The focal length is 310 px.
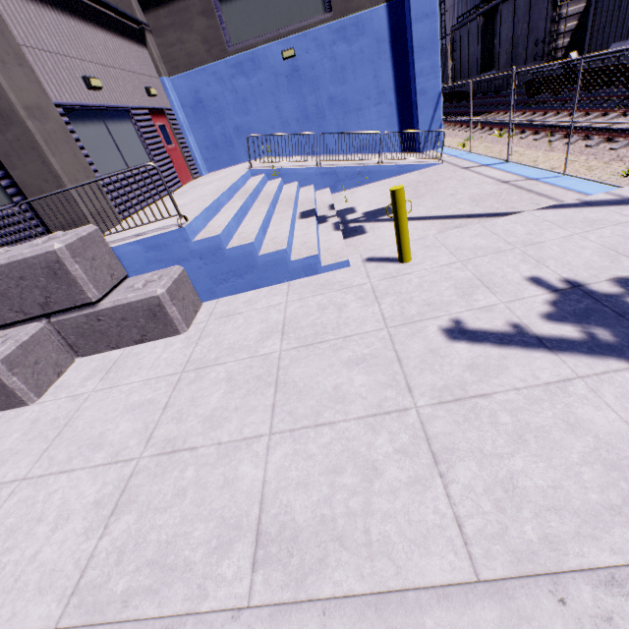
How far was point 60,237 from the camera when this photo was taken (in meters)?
4.64

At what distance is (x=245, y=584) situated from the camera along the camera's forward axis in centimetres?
204

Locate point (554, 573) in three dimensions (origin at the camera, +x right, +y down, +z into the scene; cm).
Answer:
(131, 141, 171)

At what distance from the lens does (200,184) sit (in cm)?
1066

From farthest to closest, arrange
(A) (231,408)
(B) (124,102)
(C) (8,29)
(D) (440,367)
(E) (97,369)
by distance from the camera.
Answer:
(B) (124,102)
(C) (8,29)
(E) (97,369)
(A) (231,408)
(D) (440,367)

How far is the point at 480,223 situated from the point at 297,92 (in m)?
10.4

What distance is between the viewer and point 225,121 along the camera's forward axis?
12.9 m

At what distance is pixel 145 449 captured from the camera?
3.23 metres

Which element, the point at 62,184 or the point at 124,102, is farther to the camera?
the point at 124,102

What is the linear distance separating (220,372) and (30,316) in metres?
3.41

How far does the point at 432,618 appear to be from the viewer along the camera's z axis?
1.67 m

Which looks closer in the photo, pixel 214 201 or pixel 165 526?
pixel 165 526

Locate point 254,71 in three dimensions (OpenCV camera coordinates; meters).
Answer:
(-2.31, -9.31, 12.04)

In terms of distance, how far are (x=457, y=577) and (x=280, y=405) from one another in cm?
195

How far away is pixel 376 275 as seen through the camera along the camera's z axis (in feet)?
16.6

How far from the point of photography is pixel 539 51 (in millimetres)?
14633

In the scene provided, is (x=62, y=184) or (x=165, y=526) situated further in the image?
(x=62, y=184)

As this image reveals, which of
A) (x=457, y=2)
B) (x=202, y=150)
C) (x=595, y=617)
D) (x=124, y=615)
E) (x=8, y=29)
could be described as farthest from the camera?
(x=457, y=2)

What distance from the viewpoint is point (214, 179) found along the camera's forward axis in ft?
35.7

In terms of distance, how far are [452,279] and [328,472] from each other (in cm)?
314

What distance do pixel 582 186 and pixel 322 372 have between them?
6600 millimetres

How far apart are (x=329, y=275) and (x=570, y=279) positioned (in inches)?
130

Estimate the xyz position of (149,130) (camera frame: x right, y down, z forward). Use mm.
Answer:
(-5333, -5969, 10188)
